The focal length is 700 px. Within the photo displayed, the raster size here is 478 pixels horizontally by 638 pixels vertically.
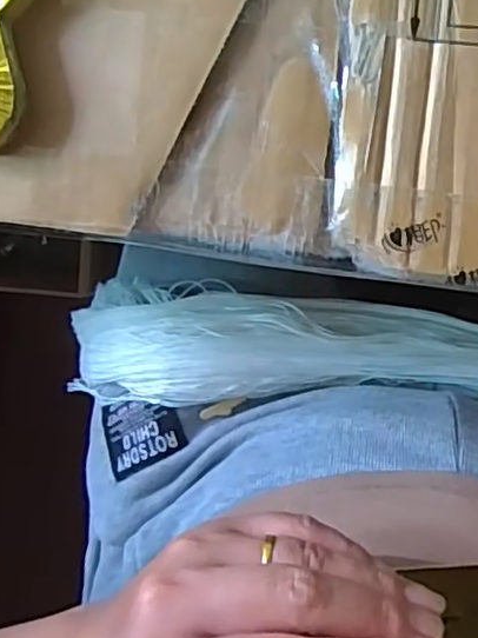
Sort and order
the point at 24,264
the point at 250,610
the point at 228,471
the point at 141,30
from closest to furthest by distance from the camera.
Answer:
the point at 250,610 < the point at 141,30 < the point at 228,471 < the point at 24,264

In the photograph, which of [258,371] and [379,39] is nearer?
[379,39]

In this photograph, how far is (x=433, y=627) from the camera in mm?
232

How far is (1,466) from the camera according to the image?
134.4cm

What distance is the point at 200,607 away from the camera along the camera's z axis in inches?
8.90

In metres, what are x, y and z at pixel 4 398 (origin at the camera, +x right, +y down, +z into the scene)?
(-0.402, 0.131, 1.299)

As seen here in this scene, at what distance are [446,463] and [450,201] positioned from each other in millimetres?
153

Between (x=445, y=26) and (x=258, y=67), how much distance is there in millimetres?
67

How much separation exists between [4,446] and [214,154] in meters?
1.186

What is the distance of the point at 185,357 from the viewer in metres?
0.401

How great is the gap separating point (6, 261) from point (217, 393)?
22.50 inches

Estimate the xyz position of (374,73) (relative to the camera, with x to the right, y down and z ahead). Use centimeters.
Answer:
(4.7, -8.6, 23.4)

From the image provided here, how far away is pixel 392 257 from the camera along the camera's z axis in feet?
0.799

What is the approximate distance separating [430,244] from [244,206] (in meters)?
0.068

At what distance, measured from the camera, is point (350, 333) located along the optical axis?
41.2 cm

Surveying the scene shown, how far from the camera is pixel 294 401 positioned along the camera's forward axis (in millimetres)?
410

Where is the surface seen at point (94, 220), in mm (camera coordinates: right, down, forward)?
(-51, -36, 259)

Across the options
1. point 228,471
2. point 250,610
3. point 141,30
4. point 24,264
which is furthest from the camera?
point 24,264

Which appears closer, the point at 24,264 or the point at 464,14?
the point at 464,14

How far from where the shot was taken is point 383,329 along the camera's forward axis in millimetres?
422

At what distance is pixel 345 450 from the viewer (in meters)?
0.355

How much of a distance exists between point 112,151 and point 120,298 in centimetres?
21.6
